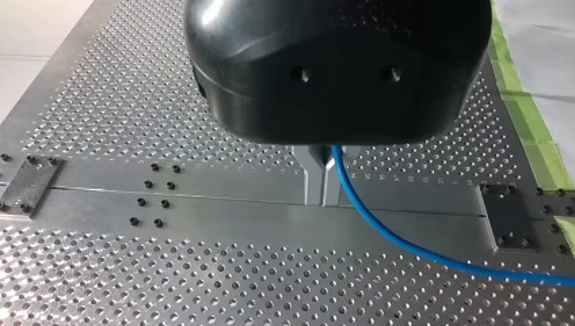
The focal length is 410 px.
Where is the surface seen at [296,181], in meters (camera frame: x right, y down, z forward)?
(0.006, 0.008, 0.566)

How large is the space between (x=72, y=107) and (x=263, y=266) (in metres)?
0.415

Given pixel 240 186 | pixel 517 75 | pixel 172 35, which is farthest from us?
pixel 172 35

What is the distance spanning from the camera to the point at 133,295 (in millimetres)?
456

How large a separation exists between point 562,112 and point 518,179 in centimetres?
19.4

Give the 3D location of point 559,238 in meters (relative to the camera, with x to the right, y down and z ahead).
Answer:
(0.334, 0.078, 0.516)

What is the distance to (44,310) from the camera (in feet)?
1.462

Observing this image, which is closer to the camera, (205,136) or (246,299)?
(246,299)

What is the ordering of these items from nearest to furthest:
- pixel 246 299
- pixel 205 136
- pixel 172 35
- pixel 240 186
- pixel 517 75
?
1. pixel 246 299
2. pixel 240 186
3. pixel 205 136
4. pixel 517 75
5. pixel 172 35

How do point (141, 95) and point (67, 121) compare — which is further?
point (141, 95)

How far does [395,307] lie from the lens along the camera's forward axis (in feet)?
1.490

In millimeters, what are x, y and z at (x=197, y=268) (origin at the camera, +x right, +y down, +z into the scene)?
(-110, 107, 478)

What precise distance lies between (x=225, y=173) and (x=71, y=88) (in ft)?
1.066

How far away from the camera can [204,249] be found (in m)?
0.495

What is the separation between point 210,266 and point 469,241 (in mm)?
317

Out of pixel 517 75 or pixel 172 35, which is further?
pixel 172 35

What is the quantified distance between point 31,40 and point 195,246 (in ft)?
1.961

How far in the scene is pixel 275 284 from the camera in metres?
0.467

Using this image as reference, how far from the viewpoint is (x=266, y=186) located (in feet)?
1.833

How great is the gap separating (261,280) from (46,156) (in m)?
0.360

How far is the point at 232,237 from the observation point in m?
0.507

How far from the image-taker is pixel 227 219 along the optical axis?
0.523 metres

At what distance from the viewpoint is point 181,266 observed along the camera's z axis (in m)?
0.479
